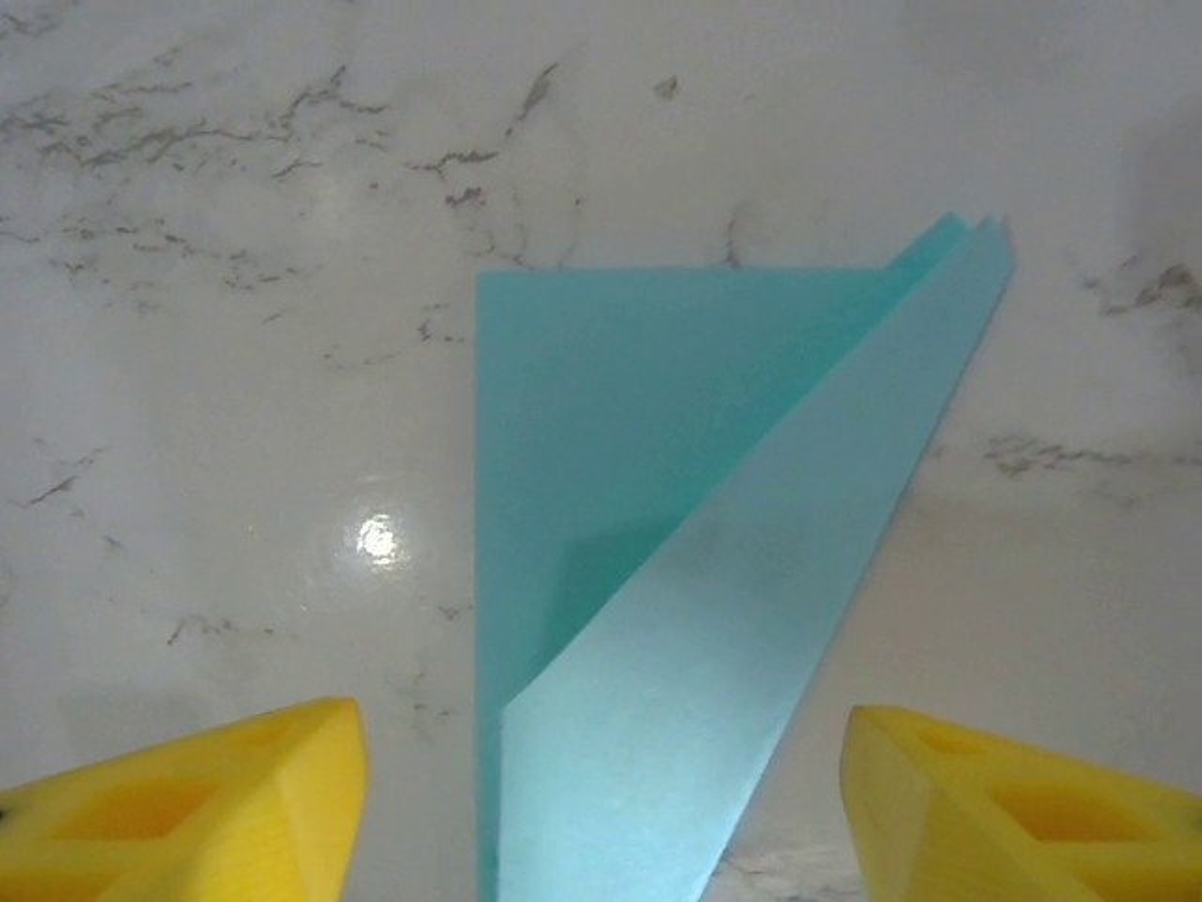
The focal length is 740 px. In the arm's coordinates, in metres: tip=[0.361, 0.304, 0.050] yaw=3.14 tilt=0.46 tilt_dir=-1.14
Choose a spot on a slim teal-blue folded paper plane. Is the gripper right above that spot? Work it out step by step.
Slim teal-blue folded paper plane: pixel (639, 564)
Going straight down, the gripper lands at: (647, 664)
Error right in the picture ≈ -0.002 m
Error up in the picture ≈ 0.018 m
Picture right, in the arm's axes = (cos(yaw), sin(yaw)) = (cos(3.14), sin(3.14)) = (-1.000, 0.002)
Picture up, in the arm's axes = (-sin(yaw), cos(yaw)) = (-0.002, -1.000)
Move = error right * picture right + error up * picture up = -0.002 * (-1.000, 0.002) + 0.018 * (-0.002, -1.000) = (0.002, -0.018) m
Goal = tip + move = (0.361, 0.304) + (0.002, -0.018) = (0.363, 0.286) m
Distance to move = sqrt(0.002^2 + (-0.018)^2) = 0.018 m
Lined up (within 0.02 m)? 0.018 < 0.02, so yes
